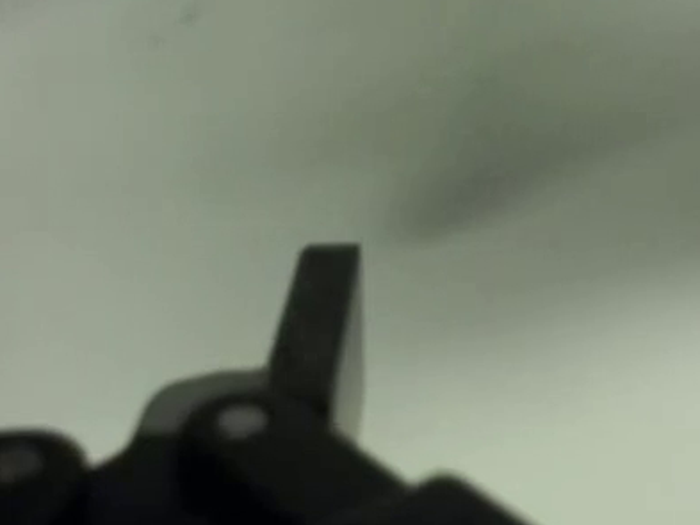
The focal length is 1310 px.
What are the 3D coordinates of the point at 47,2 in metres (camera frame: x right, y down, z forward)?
(-0.040, -0.034, 0.173)

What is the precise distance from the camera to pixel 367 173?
0.177 metres

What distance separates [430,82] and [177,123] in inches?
1.36

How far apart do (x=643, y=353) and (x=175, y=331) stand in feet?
0.215

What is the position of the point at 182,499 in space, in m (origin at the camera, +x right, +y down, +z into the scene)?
(-0.014, 0.020, 0.116)

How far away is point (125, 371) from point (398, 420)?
39 millimetres

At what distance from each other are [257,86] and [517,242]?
1.62 inches

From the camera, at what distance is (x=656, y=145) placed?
6.78 inches

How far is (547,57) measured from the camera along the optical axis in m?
0.170

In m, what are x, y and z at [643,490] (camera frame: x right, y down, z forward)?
(0.042, 0.033, 0.190)

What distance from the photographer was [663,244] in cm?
17.7

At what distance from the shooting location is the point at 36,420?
7.60 inches

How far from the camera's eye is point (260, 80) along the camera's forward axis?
17.4 centimetres

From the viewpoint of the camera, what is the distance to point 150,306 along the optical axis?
0.610 ft

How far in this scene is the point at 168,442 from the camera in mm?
125

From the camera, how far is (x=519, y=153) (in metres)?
0.174

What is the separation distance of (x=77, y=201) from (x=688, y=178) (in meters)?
0.083
